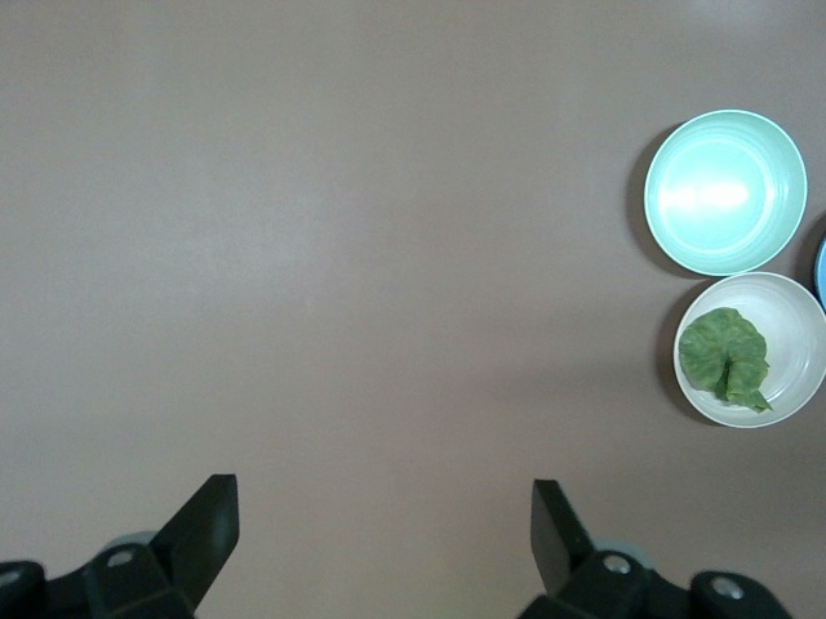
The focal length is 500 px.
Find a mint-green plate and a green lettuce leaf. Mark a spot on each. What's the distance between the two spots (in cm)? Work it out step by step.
Mint-green plate: at (727, 174), depth ≈ 61.9 cm
Green lettuce leaf: at (724, 364), depth ≈ 63.4 cm
Difference in the image plane ≈ 23.8 cm
Depth difference = 63.4 − 61.9 = 1.5 cm
Total distance = √(difference in the image plane² + depth difference²) = √(23.8² + 1.5²) = 23.8 cm
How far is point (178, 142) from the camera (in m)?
0.618
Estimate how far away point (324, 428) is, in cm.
65.7
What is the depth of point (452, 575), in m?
0.678
